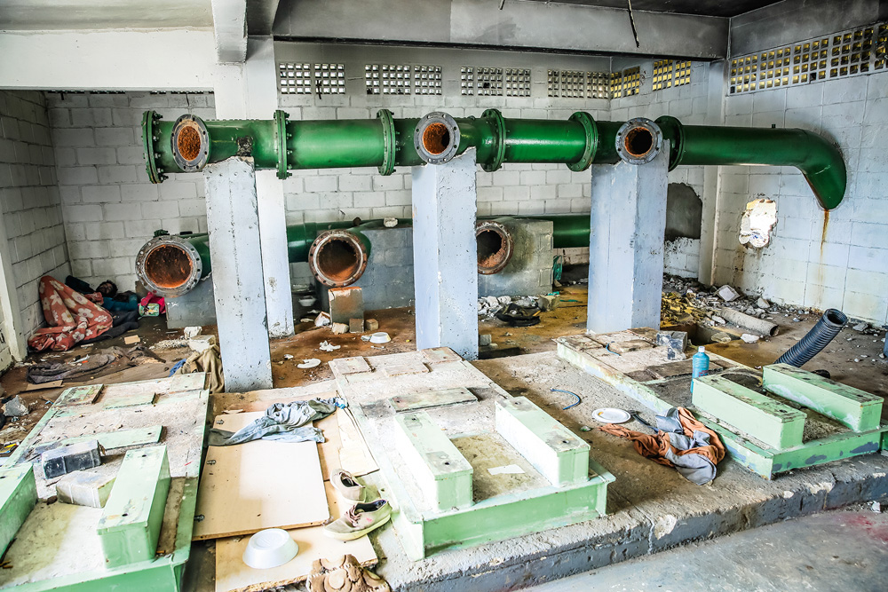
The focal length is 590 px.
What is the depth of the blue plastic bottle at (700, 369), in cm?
379.1
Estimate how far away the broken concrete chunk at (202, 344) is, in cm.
614.8
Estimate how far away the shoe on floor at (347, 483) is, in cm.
280.5
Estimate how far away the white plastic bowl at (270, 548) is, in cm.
234.4
